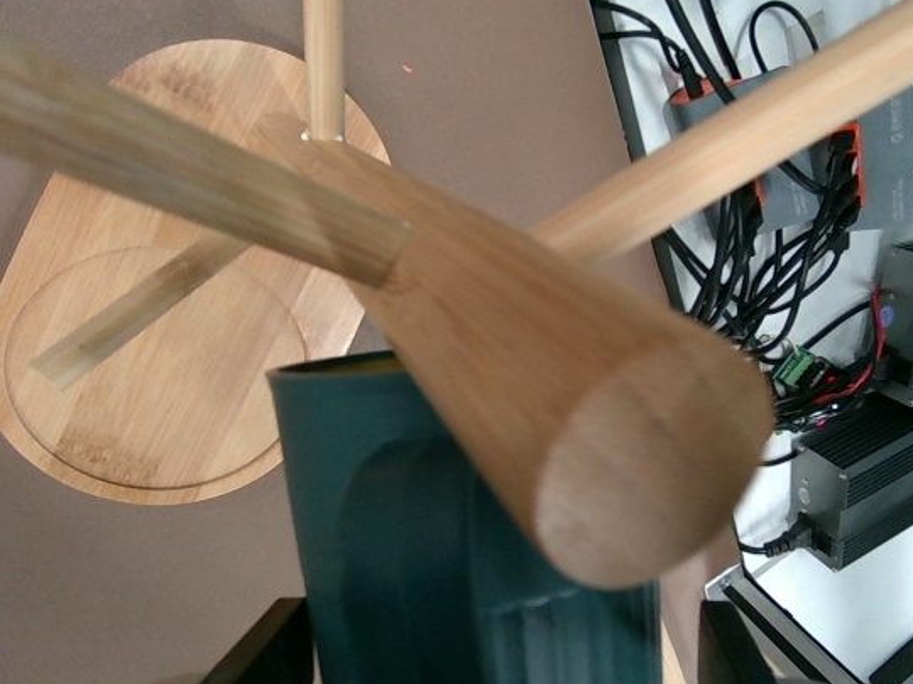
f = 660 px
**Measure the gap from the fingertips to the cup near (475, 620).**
About 8.3 cm

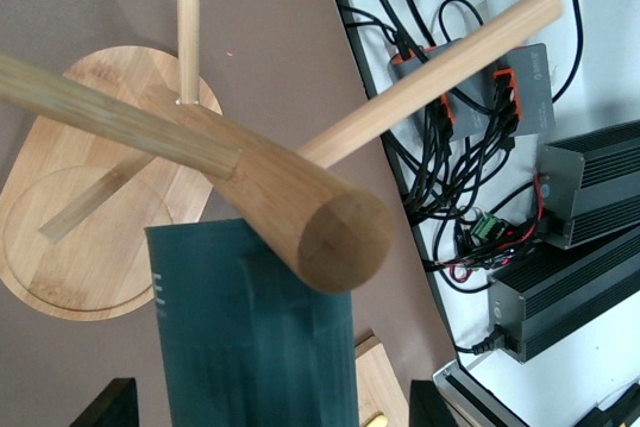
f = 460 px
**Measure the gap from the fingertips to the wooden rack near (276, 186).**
About 9.1 cm

